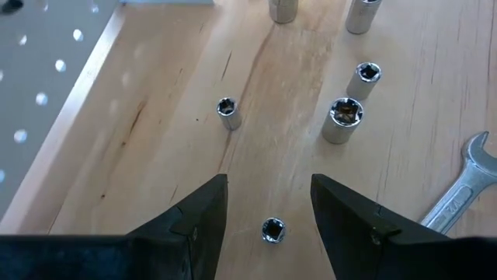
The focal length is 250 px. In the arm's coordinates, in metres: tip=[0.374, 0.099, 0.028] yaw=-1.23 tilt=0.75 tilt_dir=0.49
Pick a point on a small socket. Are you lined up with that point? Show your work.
Small socket: pixel (272, 229)
Going straight down, the gripper lands at: (276, 198)
Error right in the image ≈ -0.002 m
Error up in the image ≈ -0.017 m
Image right, in the arm's axes = (cos(yaw), sin(yaw)) = (cos(-1.23), sin(-1.23)) = (0.334, -0.942)
Image up, in the arm's axes = (-sin(yaw), cos(yaw)) = (0.942, 0.334)
Move = error right × image right + error up × image up = -0.002 × (0.334, -0.942) + (-0.017) × (0.942, 0.334) = (-0.017, -0.004) m
New position = tip + move = (0.374, 0.099) + (-0.017, -0.004) = (0.357, 0.095) m
Distance to move = √((-0.017)² + (-0.004)²) = 0.017 m
Lined up (within 0.02 m)? 0.017 < 0.02, so yes
